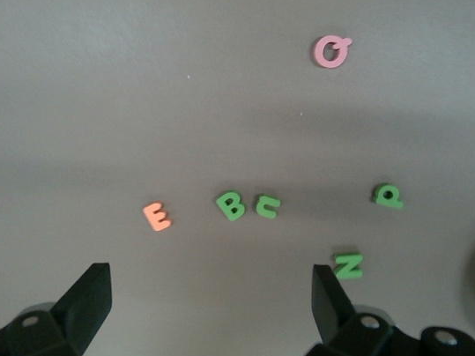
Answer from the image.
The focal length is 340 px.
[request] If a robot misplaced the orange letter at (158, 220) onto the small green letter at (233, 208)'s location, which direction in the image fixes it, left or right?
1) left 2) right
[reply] 1) left
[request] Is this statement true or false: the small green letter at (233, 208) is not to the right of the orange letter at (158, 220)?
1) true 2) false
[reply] 2) false
